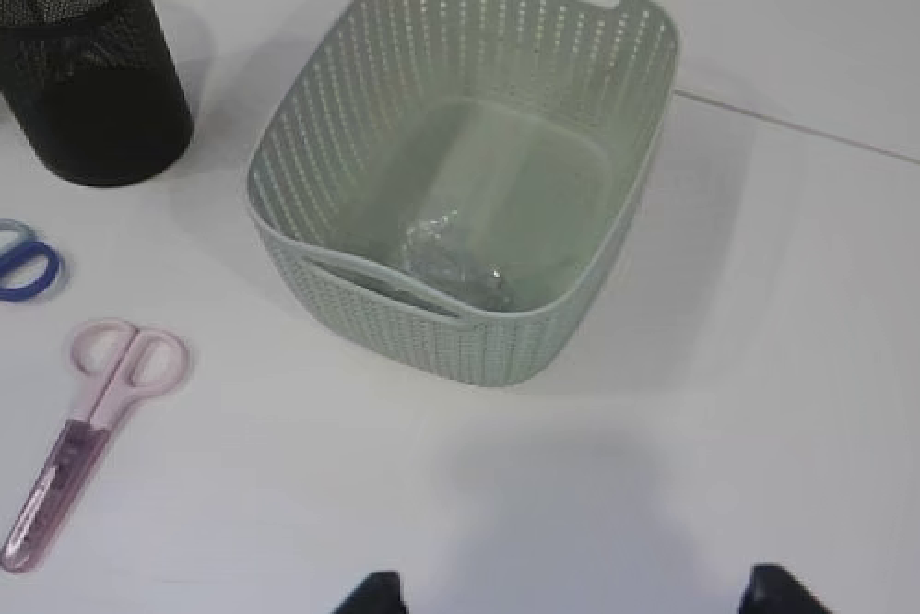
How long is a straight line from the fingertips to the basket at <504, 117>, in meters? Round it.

0.45m

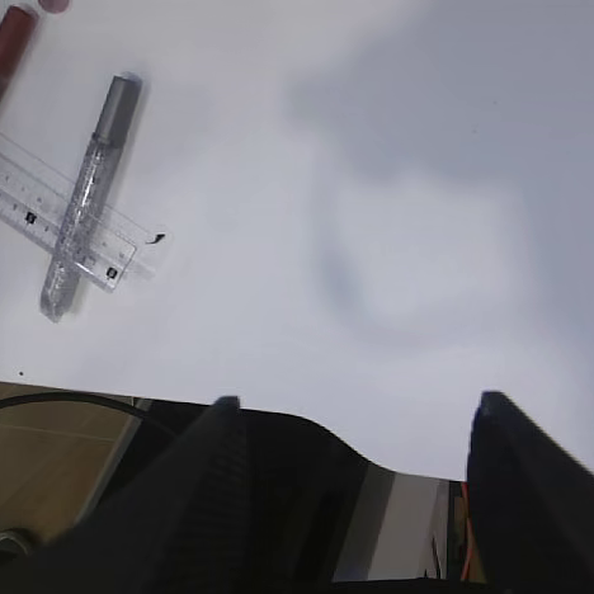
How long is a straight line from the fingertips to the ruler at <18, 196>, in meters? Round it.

0.27m

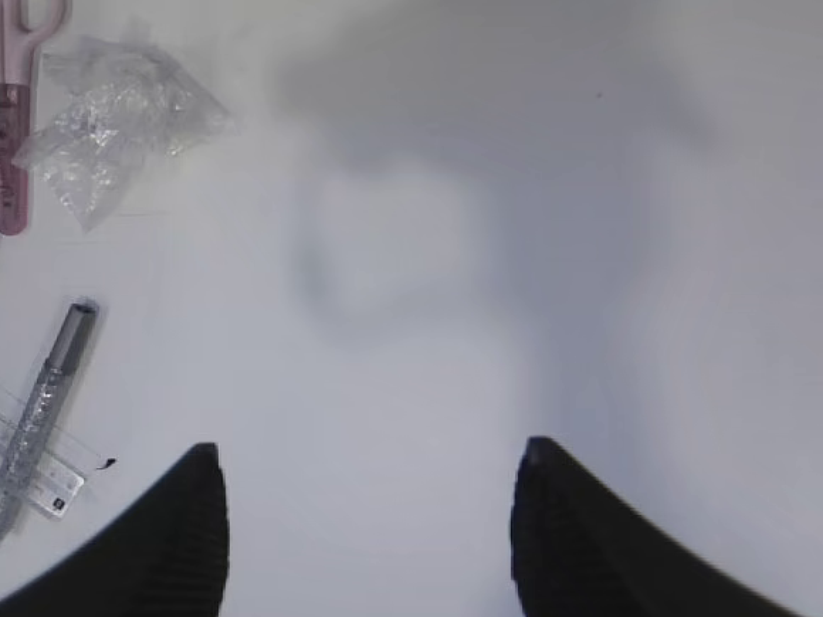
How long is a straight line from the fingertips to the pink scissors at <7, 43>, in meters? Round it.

0.30m

